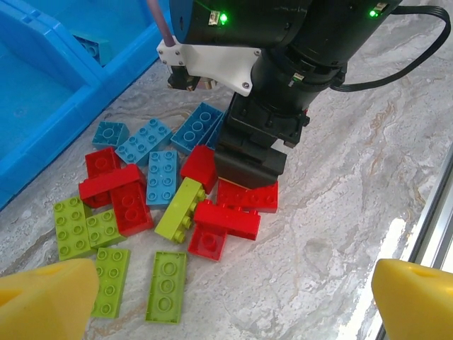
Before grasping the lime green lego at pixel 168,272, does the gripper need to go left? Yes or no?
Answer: Yes
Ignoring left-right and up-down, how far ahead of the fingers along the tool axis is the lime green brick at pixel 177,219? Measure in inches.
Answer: 6.1
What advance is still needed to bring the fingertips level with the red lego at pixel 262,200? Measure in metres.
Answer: 0.179
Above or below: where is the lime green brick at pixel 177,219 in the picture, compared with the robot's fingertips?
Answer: Above
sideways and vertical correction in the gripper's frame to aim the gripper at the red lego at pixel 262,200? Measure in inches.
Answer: 1.2 right, then 3.2 down
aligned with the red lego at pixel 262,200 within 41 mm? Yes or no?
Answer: No
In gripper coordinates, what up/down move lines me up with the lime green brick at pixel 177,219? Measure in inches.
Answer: 3.5 down
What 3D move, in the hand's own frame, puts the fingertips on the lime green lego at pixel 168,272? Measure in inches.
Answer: 2.5 left, then 5.4 down, then 5.2 forward
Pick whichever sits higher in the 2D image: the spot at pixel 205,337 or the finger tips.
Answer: The finger tips
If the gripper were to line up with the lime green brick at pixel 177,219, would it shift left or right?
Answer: left
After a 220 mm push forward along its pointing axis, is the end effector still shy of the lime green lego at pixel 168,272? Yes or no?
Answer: No
